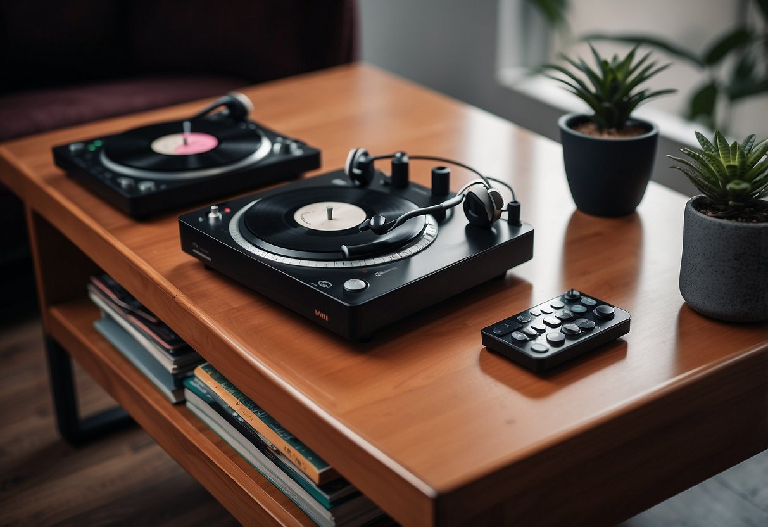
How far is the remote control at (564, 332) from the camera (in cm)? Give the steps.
Edge pixels: (481, 341), (630, 316)
Actual span across the line of sight ≈ 15.0 cm
Apparent span = √((630 − 481)² + (341 − 316)²) = 151 px
Focal length ≈ 850 px
Depth = focal length × actual span ÷ apparent span = 850 × 15.0 ÷ 151 = 84.4 cm
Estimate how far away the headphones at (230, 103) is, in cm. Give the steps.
Edge pixels: (192, 115), (249, 116)
Actual span across the line of sight ≈ 9.4 cm
Apparent span = √((249 − 192)² + (116 − 115)²) = 57 px
Depth = focal length × actual span ÷ apparent span = 850 × 9.4 ÷ 57 = 140.2 cm
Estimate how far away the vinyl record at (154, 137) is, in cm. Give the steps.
Edge pixels: (103, 152), (263, 137)
Actual span across the line of sight ≈ 24.3 cm
Apparent span = √((263 − 103)² + (152 − 137)²) = 161 px
Depth = focal length × actual span ÷ apparent span = 850 × 24.3 ÷ 161 = 128.3 cm
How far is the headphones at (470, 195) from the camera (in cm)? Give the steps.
Edge pixels: (361, 223), (520, 215)
Actual span across the line of sight ≈ 18.2 cm
Apparent span = √((520 − 361)² + (223 − 215)²) = 159 px
Depth = focal length × actual span ÷ apparent span = 850 × 18.2 ÷ 159 = 97.3 cm
